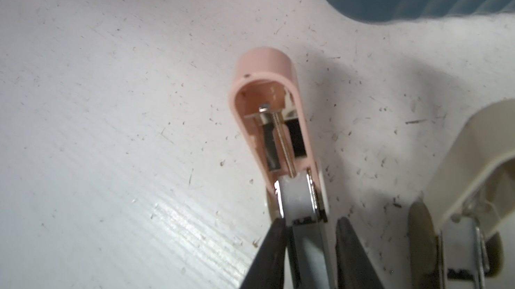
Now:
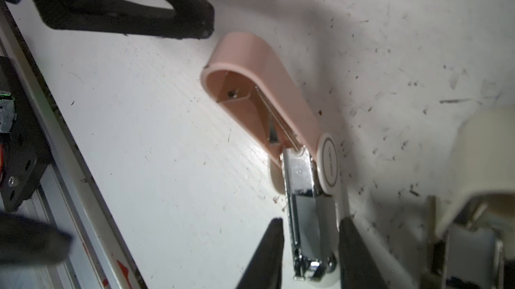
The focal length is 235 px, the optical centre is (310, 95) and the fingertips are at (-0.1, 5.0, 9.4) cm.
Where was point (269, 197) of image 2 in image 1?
[248, 241]
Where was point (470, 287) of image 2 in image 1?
[461, 274]
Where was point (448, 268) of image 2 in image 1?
[445, 260]
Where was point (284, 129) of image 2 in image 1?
[285, 151]
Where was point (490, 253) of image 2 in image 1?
[472, 238]
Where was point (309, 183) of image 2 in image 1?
[309, 209]
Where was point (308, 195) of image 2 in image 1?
[307, 222]
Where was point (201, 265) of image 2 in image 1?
out of view
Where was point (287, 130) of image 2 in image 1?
[291, 151]
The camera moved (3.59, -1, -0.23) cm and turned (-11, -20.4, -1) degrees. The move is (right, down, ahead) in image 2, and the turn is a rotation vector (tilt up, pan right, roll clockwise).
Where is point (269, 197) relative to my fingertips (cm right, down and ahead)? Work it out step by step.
Same point in image 1: (248, 241)
Lens distortion: small
Corrected for the turn = (248, 241) rotated by (11, 20.4, 1) degrees = (333, 181)
Shift in x = 333 - 269 = 64 px
Pixels from centre = 333 - 310 = 23 px
Depth = (focal length * move right - pixels from centre * move ahead) / shift = (235 * 3.59 - 23 * (-0.23)) / 64 = (843.65 - (-5.29)) / 64 = 848.94 / 64 = 13.3 cm
Right of the camera: about -2.3 cm
Down from the camera: about 5.4 cm
Offset = (right, down, depth) - fingertips = (-2.3, 5.4, 13.3) - (-0.1, 5.0, 9.4) = (-2.2, 0.4, 3.9) cm
Is that point where the fingertips would close? no
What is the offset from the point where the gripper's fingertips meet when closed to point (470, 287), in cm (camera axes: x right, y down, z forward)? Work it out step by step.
Same point in image 1: (461, 274)
Lens distortion: small
Corrected for the turn = (461, 274) rotated by (11, 20.4, 1) degrees = (579, 261)
Shift in x = 579 - 470 = 109 px
Pixels from centre = 579 - 310 = 269 px
Depth = (focal length * move right - pixels from centre * move ahead) / shift = (235 * 3.59 - 269 * (-0.23)) / 109 = (843.65 - (-61.87)) / 109 = 905.52 / 109 = 8.3 cm
Right of the camera: about 5.7 cm
Down from the camera: about 6.4 cm
Offset = (right, down, depth) - fingertips = (5.7, 6.4, 8.3) - (-0.1, 5.0, 9.4) = (5.8, 1.4, -1.1) cm
Is that point where the fingertips would close? no
